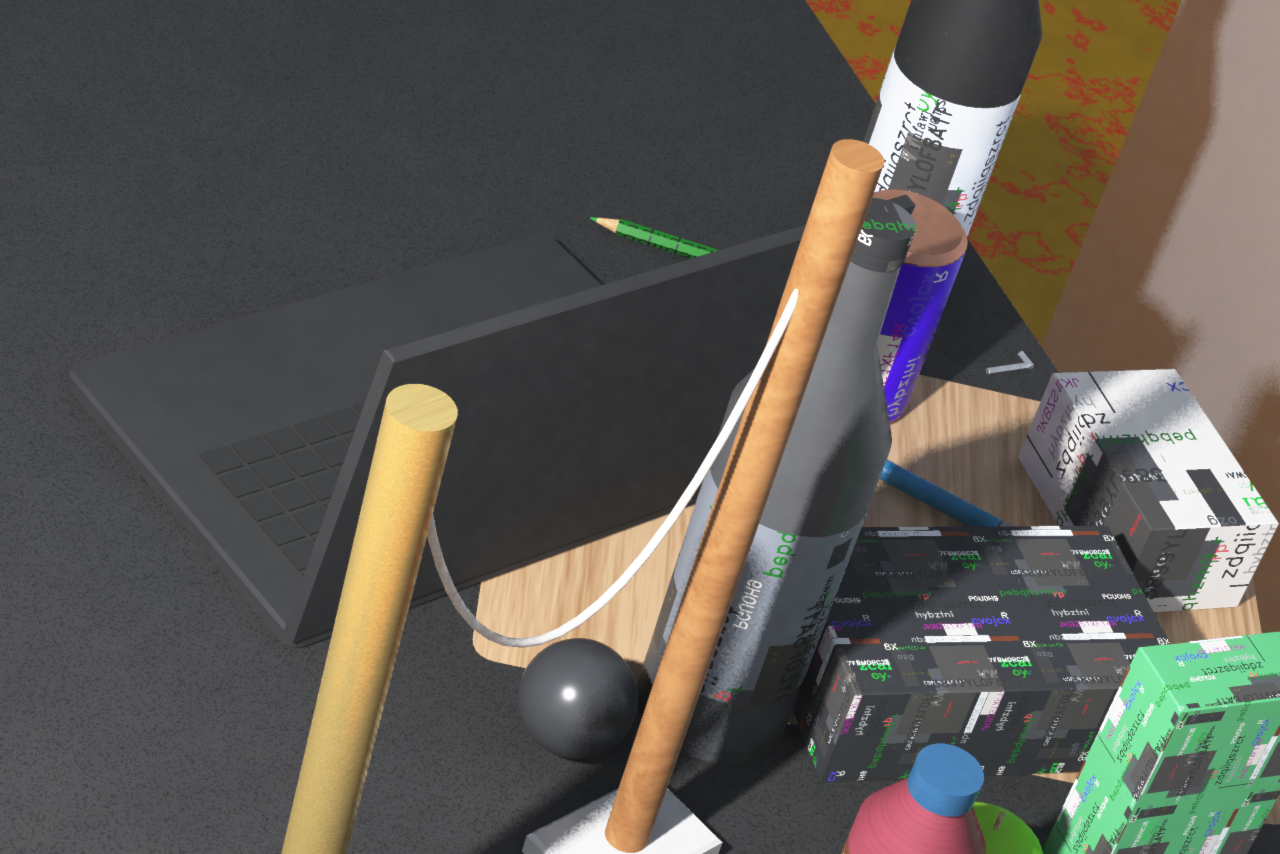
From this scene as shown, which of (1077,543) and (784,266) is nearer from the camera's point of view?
(784,266)

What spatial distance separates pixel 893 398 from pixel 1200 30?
2.052ft

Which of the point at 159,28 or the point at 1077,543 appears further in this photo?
the point at 159,28

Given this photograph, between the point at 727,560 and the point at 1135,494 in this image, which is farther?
the point at 1135,494

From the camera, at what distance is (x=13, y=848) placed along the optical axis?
1.269m

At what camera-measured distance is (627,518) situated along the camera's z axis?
151.2 centimetres

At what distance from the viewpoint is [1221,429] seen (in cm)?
212.6

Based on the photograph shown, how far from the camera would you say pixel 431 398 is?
1.007m

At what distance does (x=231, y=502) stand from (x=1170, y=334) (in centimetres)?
94.7

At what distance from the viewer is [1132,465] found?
5.117 feet

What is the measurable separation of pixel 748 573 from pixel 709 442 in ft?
0.596

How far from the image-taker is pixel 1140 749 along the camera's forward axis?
129.7cm

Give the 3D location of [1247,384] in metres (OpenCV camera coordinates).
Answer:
(0.435, -0.030, 2.094)

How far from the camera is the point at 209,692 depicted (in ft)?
4.483

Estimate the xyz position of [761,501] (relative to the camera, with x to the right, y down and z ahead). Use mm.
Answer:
(50, 31, 1198)

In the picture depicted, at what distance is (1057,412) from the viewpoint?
1605 millimetres

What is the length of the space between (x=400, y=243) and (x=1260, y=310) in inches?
27.83
